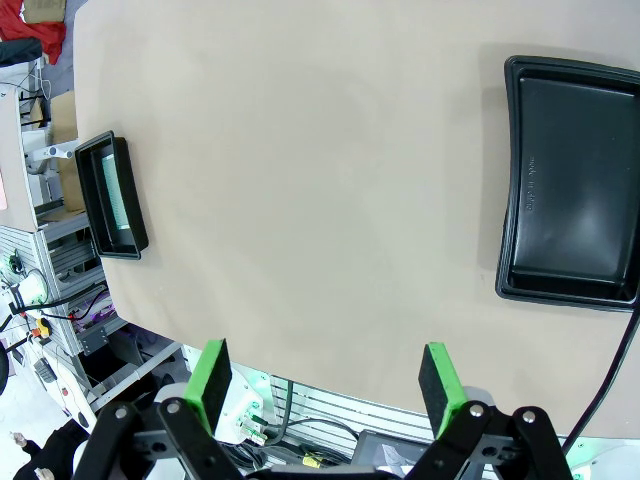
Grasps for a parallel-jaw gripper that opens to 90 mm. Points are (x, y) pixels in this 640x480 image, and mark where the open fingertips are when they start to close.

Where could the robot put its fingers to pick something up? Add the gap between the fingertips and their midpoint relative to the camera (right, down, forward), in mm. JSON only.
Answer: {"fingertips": [[88, 129], [101, 163]], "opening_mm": 66, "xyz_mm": [-363, -166, 476]}

